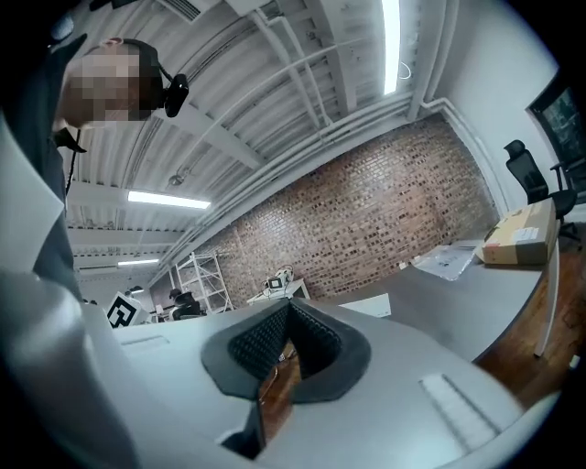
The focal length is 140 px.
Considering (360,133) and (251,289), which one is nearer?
(360,133)

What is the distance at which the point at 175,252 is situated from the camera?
3.523 m

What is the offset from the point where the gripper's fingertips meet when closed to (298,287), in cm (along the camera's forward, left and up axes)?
(190.0, -8.2, -78.8)

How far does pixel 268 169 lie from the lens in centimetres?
220.8

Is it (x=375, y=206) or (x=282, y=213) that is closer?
(x=375, y=206)

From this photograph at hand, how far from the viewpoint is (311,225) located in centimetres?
224.8

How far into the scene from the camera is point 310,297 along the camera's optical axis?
86.63 inches

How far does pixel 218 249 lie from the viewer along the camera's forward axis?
3.160 metres

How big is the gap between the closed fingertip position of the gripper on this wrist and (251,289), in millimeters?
2981

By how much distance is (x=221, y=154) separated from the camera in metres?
1.864

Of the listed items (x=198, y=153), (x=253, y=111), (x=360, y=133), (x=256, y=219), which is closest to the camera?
(x=253, y=111)

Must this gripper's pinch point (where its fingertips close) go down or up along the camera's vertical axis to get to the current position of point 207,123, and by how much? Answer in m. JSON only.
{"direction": "up", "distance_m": 1.274}

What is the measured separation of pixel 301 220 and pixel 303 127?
5.239 ft

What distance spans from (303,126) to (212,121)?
143.3cm

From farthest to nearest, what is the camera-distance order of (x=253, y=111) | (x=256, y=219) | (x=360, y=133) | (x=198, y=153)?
(x=256, y=219)
(x=360, y=133)
(x=198, y=153)
(x=253, y=111)

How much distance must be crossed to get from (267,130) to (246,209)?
1528mm

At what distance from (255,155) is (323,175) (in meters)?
1.198

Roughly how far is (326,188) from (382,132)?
1.413m

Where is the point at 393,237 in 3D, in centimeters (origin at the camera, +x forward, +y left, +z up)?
(174.4, -145.3, -8.6)

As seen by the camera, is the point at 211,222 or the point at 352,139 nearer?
the point at 352,139

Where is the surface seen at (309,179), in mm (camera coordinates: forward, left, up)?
(2303, -277, 902)

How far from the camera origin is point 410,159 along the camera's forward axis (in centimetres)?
163.5

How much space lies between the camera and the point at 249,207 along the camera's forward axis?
8.870ft

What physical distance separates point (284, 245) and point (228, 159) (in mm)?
1774

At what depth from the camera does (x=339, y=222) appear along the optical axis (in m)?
2.074

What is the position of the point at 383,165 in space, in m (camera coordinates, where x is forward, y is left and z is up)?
(1.822, -1.418, 1.047)

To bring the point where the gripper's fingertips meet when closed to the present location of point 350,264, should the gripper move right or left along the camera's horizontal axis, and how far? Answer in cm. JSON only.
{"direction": "right", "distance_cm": 87.6}
